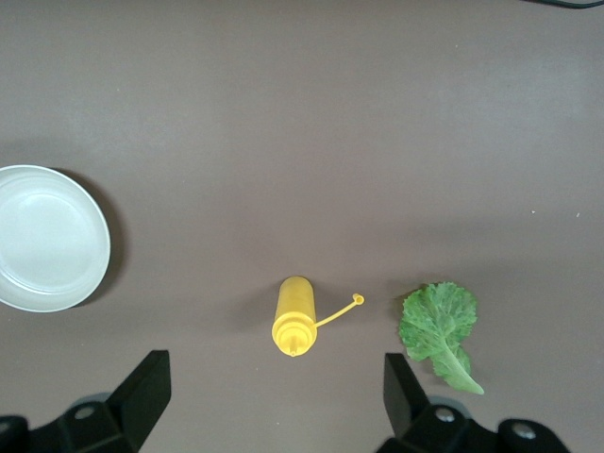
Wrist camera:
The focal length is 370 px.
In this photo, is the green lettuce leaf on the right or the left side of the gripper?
right
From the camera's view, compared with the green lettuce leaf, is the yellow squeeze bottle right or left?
left
